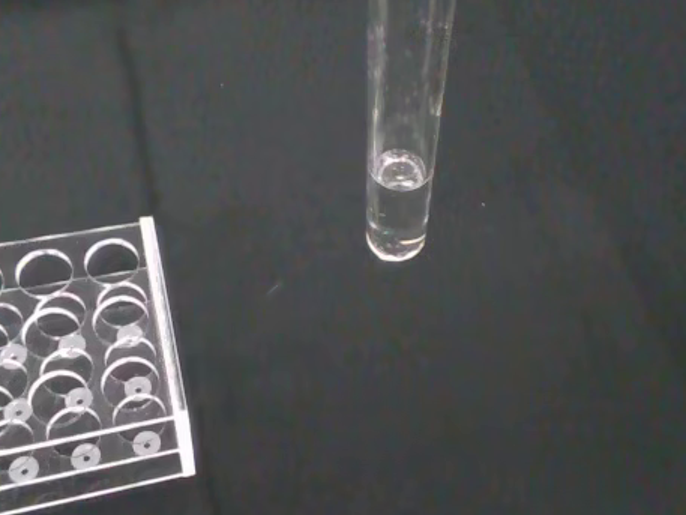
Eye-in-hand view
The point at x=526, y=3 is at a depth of 21 inches.
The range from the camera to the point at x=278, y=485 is 15 inches.
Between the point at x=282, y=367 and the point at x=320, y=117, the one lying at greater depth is the point at x=320, y=117.
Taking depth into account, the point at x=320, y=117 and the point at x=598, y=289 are 6 inches apart.
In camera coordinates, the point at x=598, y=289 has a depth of 18 inches.
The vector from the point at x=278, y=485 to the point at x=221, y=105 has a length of 8 inches.
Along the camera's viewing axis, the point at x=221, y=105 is 19 inches out.
